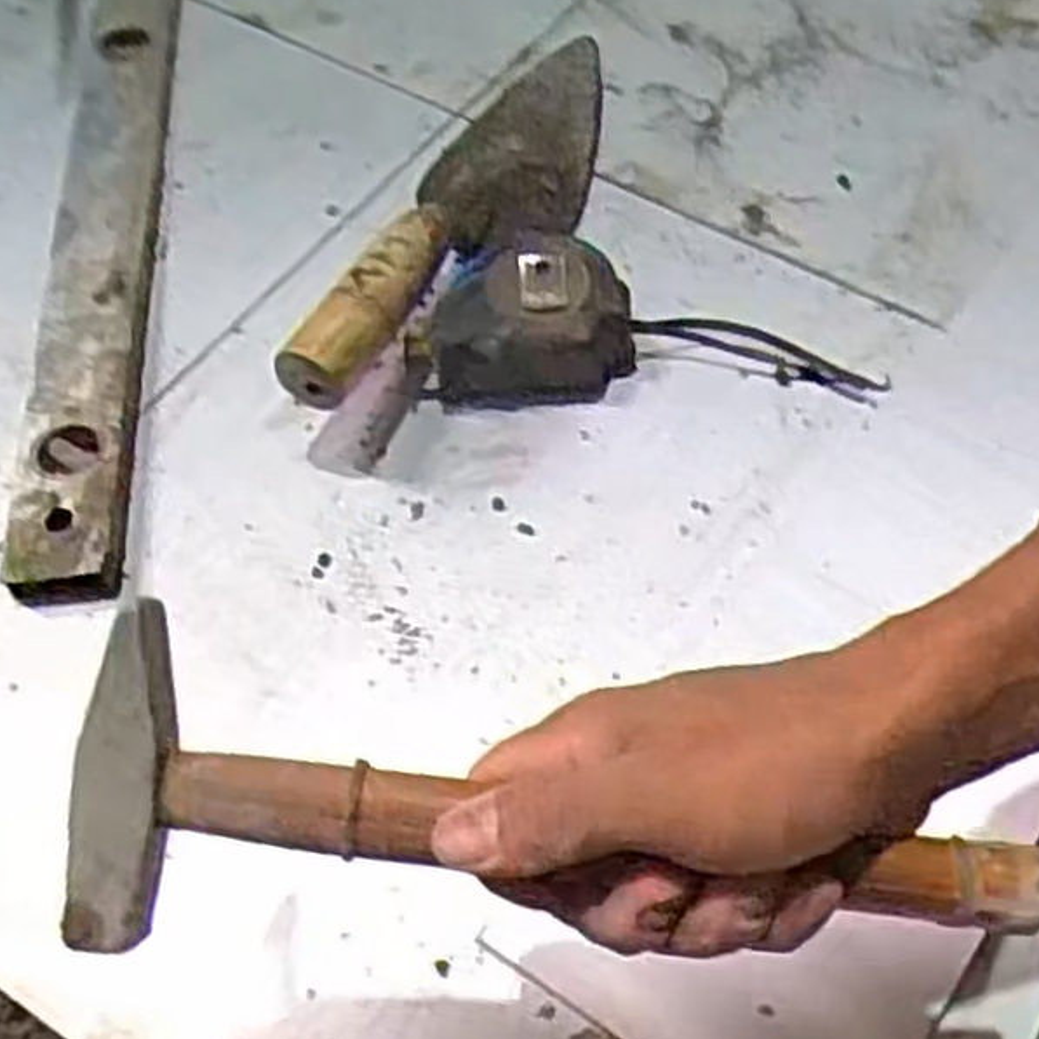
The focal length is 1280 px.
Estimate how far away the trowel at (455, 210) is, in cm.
67.4
